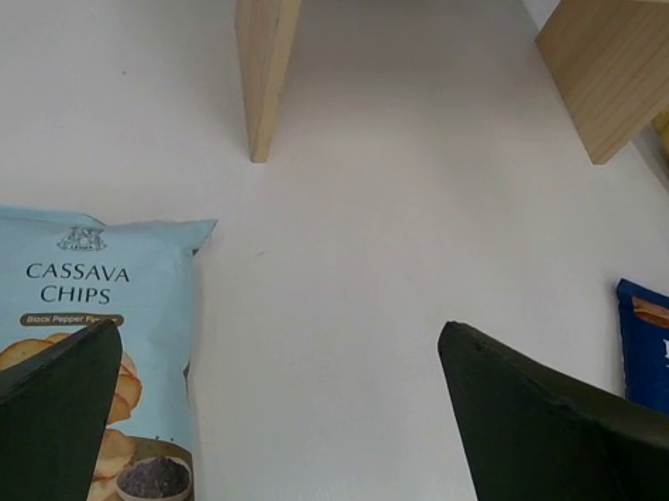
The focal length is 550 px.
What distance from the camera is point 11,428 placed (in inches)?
3.38

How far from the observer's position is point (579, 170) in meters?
0.628

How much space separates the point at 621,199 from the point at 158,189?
48.7 cm

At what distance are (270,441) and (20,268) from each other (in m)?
0.213

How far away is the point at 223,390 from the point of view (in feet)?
1.358

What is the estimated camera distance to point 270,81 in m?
0.440

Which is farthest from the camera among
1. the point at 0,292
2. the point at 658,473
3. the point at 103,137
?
the point at 103,137

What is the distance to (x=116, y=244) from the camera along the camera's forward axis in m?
0.368

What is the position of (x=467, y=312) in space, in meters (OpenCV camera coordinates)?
(0.118, 0.056, 0.501)

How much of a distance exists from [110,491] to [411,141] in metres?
0.436

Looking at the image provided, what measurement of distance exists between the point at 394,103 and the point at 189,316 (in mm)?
352

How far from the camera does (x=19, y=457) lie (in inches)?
3.48

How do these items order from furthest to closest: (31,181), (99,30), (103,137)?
(99,30)
(103,137)
(31,181)

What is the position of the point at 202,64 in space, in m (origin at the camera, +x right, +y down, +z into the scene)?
(-0.139, -0.196, 0.573)

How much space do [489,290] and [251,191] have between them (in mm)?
237

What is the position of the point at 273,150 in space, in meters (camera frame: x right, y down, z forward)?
(-0.061, -0.098, 0.539)

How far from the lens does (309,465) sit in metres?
0.403

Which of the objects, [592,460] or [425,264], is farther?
[425,264]

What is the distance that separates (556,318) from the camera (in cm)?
52.2

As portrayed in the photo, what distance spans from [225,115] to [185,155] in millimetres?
66

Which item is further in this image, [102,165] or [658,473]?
[102,165]

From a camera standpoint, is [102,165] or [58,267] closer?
[58,267]

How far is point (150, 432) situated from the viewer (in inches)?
12.70
